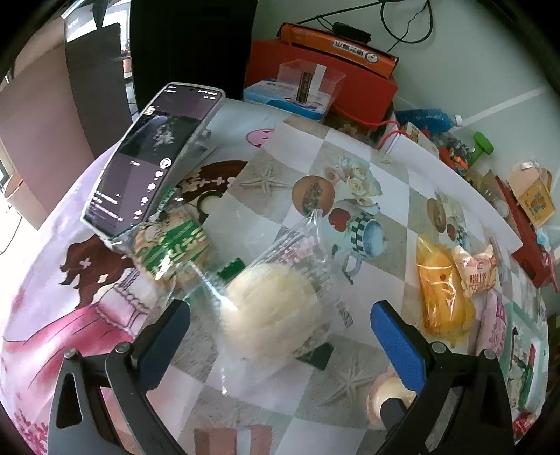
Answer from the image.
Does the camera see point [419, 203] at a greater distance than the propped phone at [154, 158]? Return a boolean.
true

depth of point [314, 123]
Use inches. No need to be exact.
10

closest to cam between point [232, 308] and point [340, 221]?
point [232, 308]

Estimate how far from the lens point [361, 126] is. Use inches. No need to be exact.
15

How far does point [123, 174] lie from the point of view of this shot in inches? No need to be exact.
5

